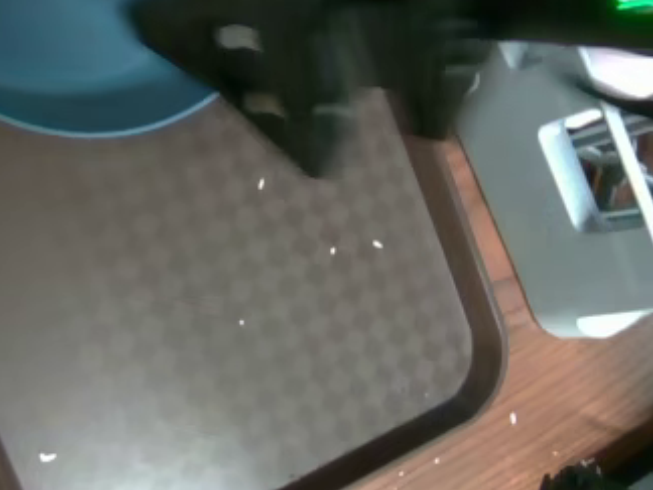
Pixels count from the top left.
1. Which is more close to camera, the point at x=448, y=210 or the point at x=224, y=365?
the point at x=224, y=365
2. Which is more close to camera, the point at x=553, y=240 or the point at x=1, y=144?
the point at x=1, y=144
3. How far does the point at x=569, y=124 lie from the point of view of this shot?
36.7 cm
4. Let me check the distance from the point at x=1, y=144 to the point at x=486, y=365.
30.5 cm
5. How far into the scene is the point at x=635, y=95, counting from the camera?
38.1 cm
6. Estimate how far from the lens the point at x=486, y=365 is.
41.4 cm
